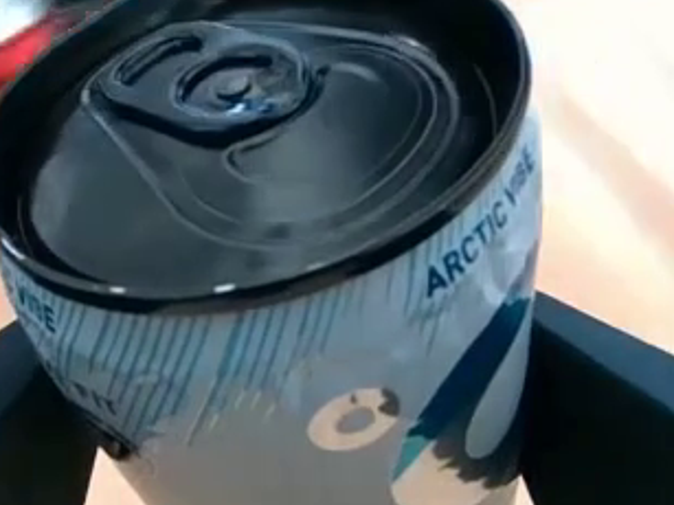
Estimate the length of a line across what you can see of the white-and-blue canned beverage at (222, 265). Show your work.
Real span ≈ 5.1 cm
Endpoints: (1, 265), (534, 265)
Span in the image = 534 - 1 = 533 px
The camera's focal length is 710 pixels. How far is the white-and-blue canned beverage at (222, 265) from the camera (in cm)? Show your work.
Distance from the camera = focal length · real span / span in the image = 710 · 5.1 / 533 = 6.8 cm
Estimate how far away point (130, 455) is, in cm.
7.1
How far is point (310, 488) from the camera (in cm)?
6.7
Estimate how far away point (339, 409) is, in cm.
6.1
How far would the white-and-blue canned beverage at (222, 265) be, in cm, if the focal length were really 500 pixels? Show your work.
Distance from the camera = focal length · real span / span in the image = 500 · 5.1 / 533 = 4.8 cm
